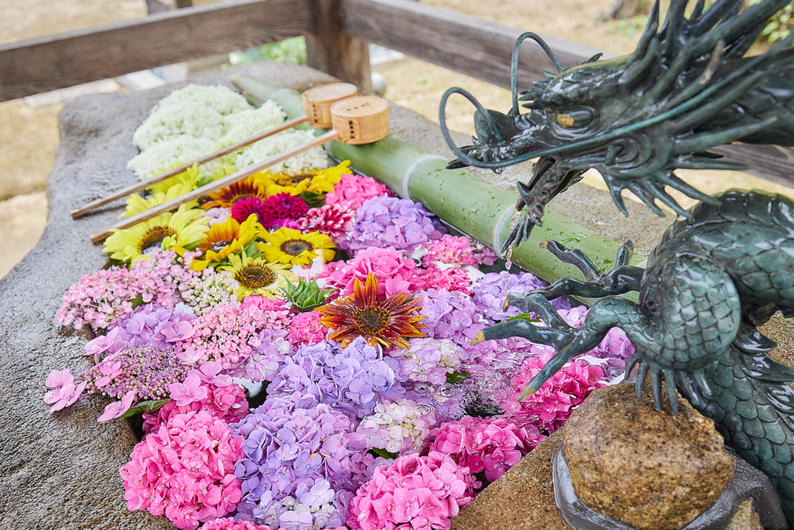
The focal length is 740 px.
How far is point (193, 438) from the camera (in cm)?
74.7
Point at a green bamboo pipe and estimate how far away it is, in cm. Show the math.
Pixel: (455, 193)
Opposite edges: (233, 81), (636, 263)
Apparent size = √((636 − 233)² + (263 − 81)²) = 442 px
Actual size ≈ 64.9 cm
Depth = focal length × actual size ÷ apparent size = 740 × 64.9 ÷ 442 = 108.7 cm
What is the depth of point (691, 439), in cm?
63.3
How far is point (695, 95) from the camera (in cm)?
59.5
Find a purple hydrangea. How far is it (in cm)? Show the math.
Pixel: (339, 376)
Opposite edges: (277, 375), (396, 378)
Apparent size = √((396 − 277)² + (378 − 375)²) = 119 px
Actual size ≈ 13.2 cm
Depth = focal length × actual size ÷ apparent size = 740 × 13.2 ÷ 119 = 82.1 cm
